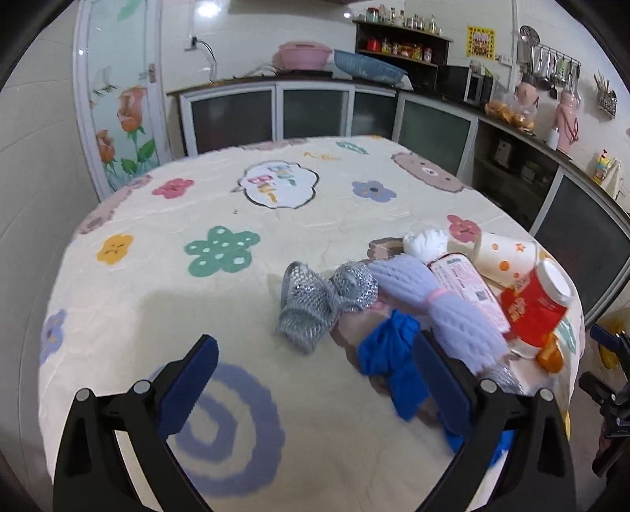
I'm trying to figure out if the spot at [438, 346] or the spot at [463, 158] is closer to the camera. Which? Answer: Going with the spot at [438, 346].
What's the depth to the spot at [270, 87]? Answer: 972 millimetres or so.
What's nearer the camera in this picture, the spot at [330, 187] or the spot at [219, 91]? Answer: Going with the spot at [330, 187].
How far back is the spot at [330, 66] relative to the spot at [316, 354], as seen by the camera? Answer: It's 1046 millimetres deeper.
Please estimate how far the spot at [270, 87] lies from the spot at [463, 158]. Answer: Looks like 1133 millimetres.
distance the spot at [438, 346] and the spot at [219, 91] Answer: ~1298 millimetres
